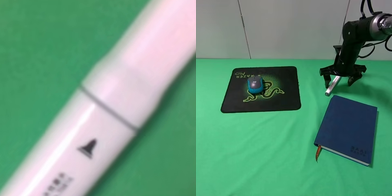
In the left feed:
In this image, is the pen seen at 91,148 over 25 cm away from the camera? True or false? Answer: False
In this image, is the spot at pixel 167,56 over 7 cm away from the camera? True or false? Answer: True
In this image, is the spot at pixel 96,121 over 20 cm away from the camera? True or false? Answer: False
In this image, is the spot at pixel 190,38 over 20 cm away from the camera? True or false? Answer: False
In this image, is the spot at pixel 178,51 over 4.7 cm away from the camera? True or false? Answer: True
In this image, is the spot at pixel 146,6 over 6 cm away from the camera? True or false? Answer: True
